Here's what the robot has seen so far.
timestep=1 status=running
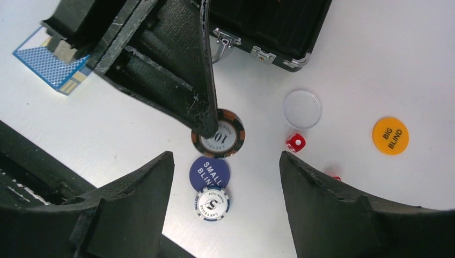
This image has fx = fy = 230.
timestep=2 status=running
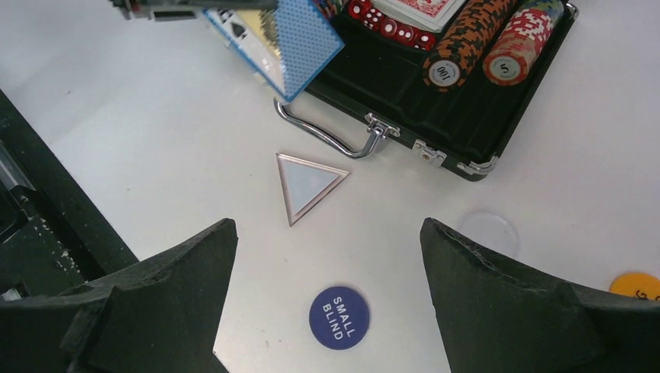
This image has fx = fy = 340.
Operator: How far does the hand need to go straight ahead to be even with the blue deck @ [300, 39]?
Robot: To be level with the blue deck @ [300, 39], the gripper must still advance 16.0 cm.
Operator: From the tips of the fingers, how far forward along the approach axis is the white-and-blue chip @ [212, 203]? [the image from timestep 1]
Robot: The along-axis distance from the fingertips to the white-and-blue chip @ [212, 203] works out to 1.9 cm.
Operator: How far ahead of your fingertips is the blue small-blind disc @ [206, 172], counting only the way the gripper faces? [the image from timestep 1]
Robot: Moving straight along its axis, the tool tip reaches the level of the blue small-blind disc @ [206, 172] after 5.2 cm.
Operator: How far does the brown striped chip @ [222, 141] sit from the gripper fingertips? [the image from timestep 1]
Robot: The Euclidean distance from the gripper fingertips to the brown striped chip @ [222, 141] is 2.1 cm.
